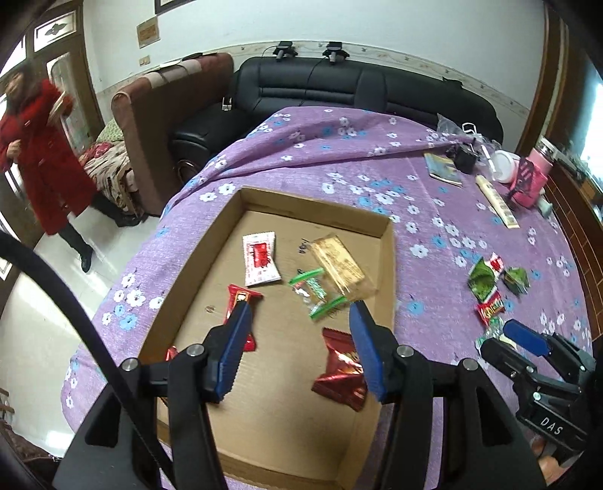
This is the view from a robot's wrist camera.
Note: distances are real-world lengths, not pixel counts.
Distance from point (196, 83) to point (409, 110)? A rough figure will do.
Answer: 51 inches
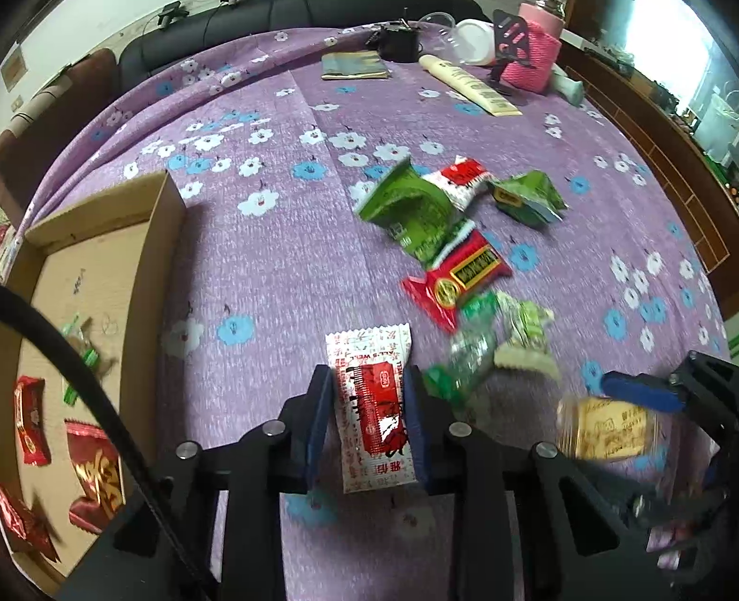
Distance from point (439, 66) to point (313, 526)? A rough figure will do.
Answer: 17 inches
